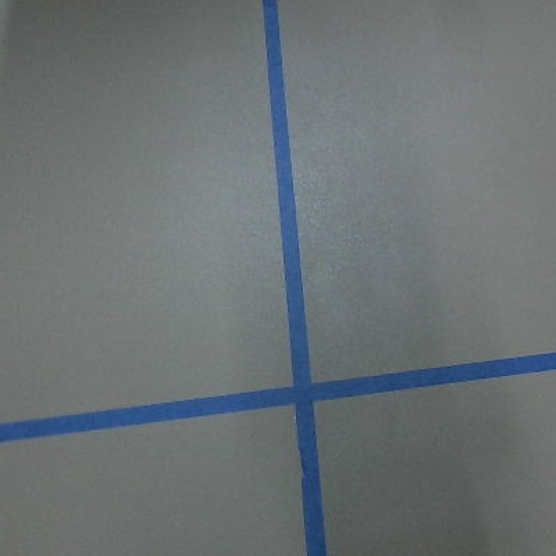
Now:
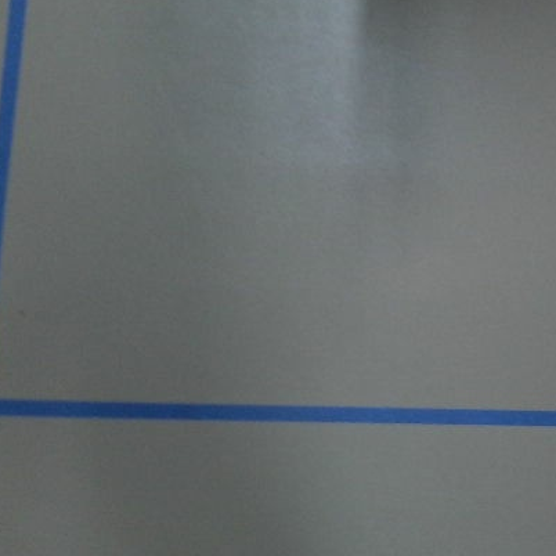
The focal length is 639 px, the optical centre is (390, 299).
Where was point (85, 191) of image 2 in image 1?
out of view
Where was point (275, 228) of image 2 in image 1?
out of view
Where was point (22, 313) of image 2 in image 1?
out of view
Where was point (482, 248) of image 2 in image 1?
[125, 238]
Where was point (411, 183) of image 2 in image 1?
[48, 189]
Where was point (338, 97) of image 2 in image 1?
out of view
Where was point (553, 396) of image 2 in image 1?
[215, 379]
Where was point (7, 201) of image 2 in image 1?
out of view
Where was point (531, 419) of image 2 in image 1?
[189, 409]
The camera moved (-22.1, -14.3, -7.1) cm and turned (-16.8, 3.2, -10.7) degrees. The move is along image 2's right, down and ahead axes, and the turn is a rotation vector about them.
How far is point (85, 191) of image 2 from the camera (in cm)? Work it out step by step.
Same point in image 1: out of view, so can't triangulate
Estimated depth ≈ 39.1 cm
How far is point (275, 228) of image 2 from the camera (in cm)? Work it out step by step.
Same point in image 1: out of view, so can't triangulate
Estimated depth ≈ 40.4 cm
